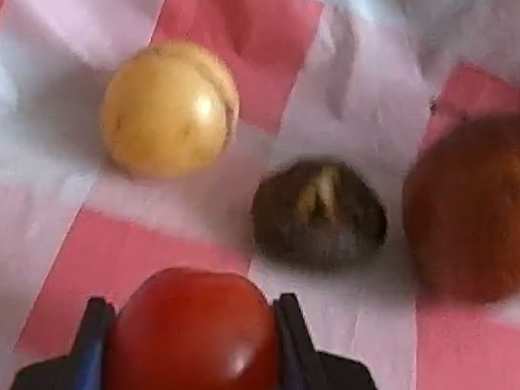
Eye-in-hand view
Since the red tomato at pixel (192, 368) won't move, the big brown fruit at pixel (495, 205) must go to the left in the image to meet it.
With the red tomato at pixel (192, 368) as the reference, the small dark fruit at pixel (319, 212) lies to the right in the picture.
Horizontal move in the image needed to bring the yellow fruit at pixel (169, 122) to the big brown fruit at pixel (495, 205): right.
